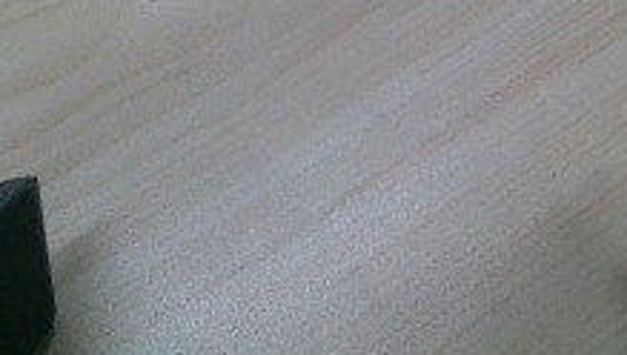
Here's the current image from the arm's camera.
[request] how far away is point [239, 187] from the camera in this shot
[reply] 10.1 cm
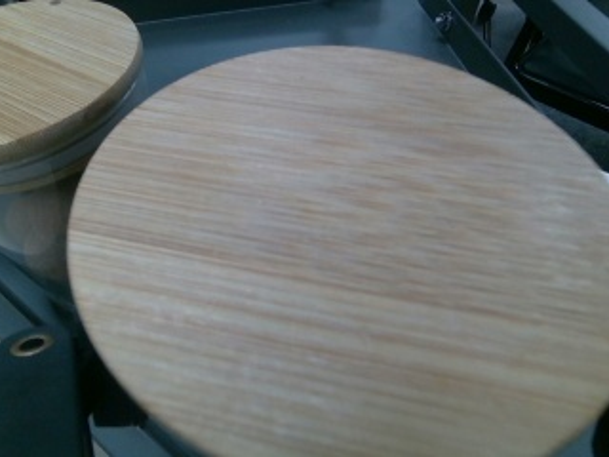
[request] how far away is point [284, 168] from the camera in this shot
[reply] 7.3 cm
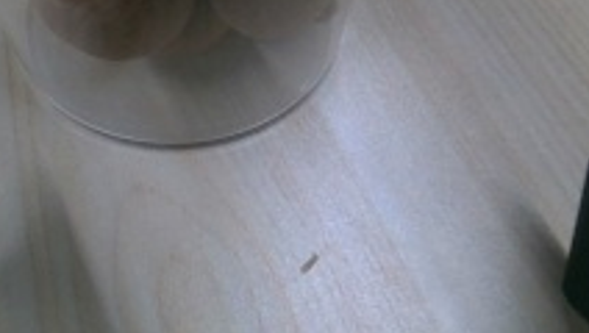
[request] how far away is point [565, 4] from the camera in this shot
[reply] 16.7 cm
